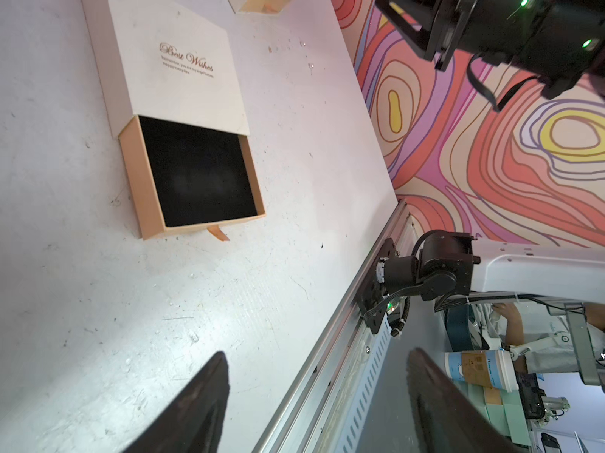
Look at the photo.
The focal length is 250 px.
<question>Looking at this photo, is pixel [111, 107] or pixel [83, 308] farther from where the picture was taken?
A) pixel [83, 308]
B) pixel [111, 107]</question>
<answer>B) pixel [111, 107]</answer>
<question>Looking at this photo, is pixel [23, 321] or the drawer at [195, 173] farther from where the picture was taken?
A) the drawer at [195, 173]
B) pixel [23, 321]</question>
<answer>A) the drawer at [195, 173]</answer>
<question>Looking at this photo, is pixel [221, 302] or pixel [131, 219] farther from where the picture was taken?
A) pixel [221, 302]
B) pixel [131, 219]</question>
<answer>A) pixel [221, 302]</answer>
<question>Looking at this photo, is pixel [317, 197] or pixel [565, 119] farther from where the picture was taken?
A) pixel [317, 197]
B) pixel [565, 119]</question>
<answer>B) pixel [565, 119]</answer>
